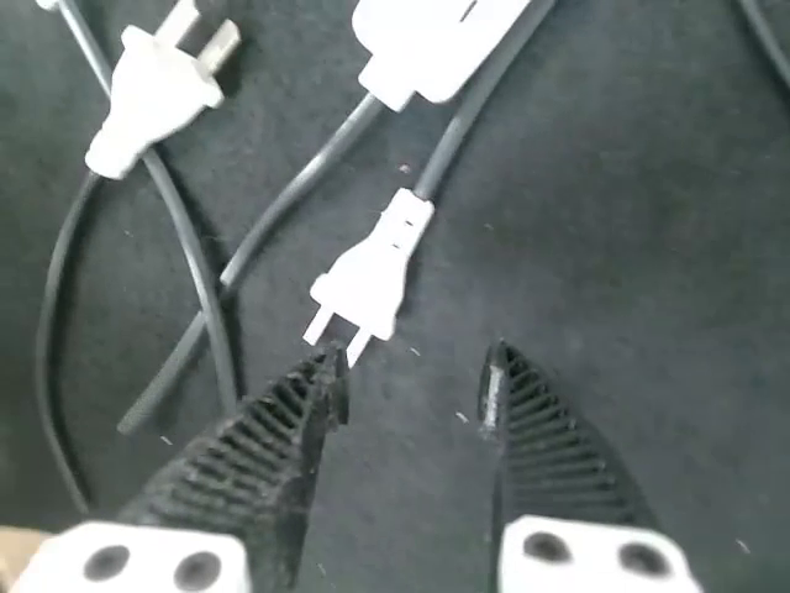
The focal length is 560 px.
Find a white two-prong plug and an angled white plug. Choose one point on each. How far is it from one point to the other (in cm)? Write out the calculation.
White two-prong plug: at (363, 287), depth ≈ 15.9 cm
Angled white plug: at (163, 85), depth ≈ 14.0 cm
Gap in the image plane ≈ 7.0 cm
Depth gap = 15.9 − 14.0 = 1.9 cm
Total distance = √(gap in the image plane² + depth gap²) = √(7.0² + 1.9²) = 7.3 cm
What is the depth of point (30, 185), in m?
0.17
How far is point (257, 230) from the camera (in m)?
0.16
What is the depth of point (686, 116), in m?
0.14
